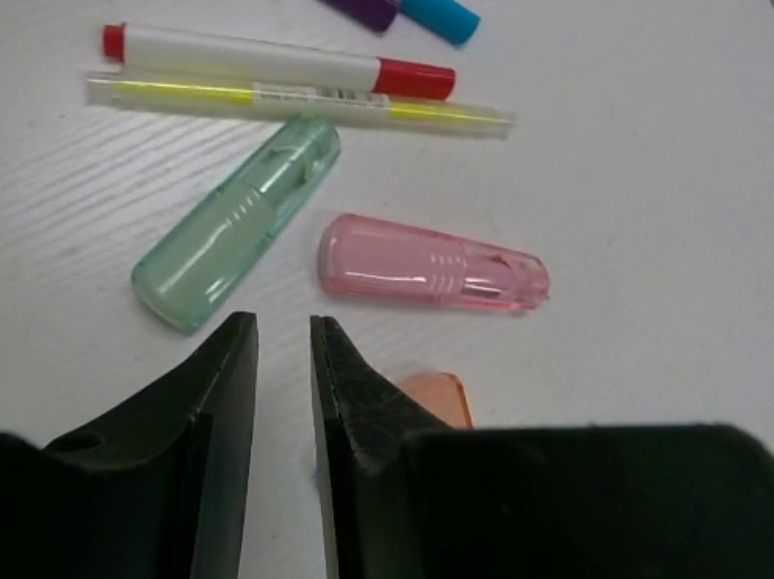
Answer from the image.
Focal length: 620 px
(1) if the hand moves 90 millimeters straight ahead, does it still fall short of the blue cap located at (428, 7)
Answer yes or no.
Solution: Yes
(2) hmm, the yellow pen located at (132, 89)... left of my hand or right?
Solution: Left
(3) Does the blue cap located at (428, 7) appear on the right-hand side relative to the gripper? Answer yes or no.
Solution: Yes
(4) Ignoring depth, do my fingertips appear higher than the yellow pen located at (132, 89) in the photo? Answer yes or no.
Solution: No
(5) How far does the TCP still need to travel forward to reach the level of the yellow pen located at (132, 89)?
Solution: Approximately 8.8 centimeters
